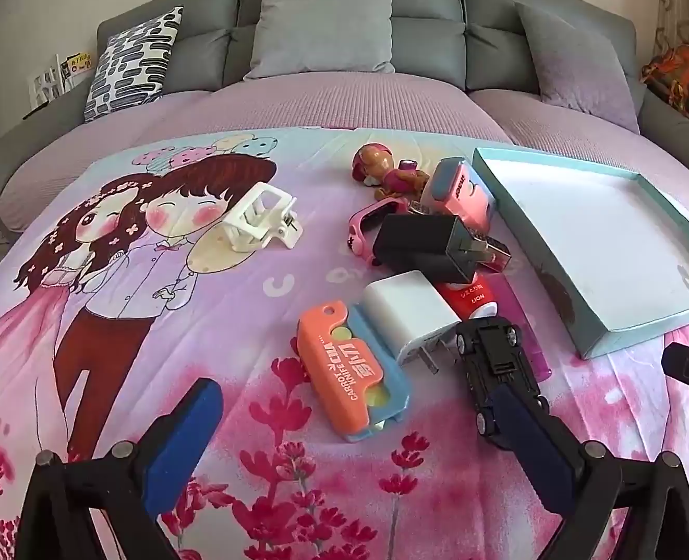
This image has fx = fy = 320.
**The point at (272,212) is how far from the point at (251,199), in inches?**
I'd say 0.8 in.

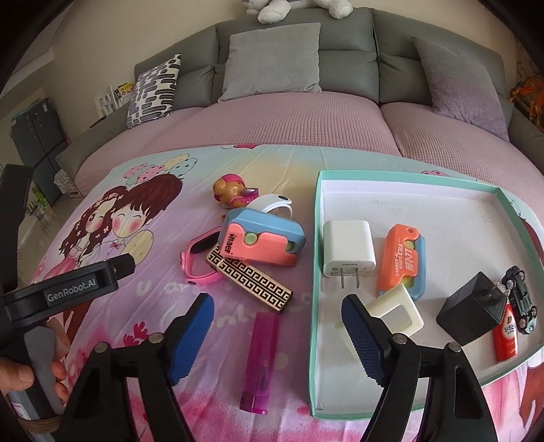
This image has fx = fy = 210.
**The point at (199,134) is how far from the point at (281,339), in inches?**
I'd say 20.6 in.

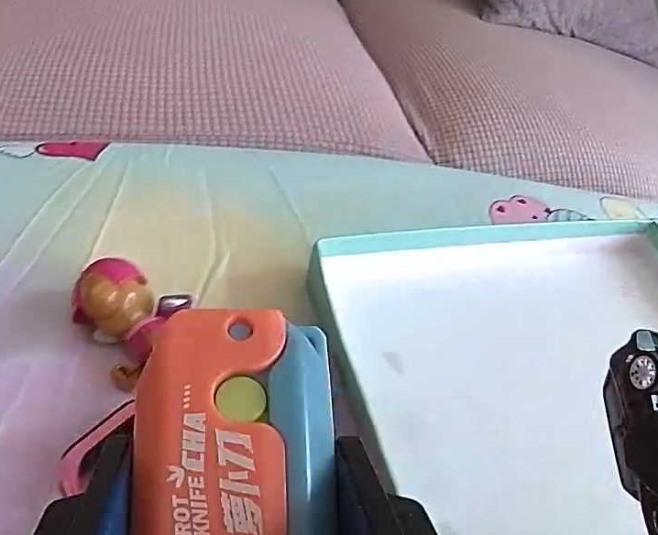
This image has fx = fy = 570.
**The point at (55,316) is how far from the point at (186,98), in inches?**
I'd say 9.9 in.

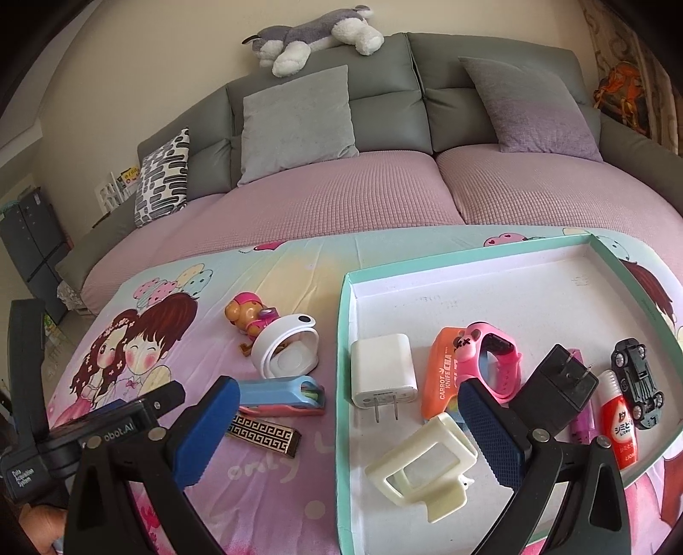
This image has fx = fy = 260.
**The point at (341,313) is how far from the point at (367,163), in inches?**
I'd say 21.5 in.

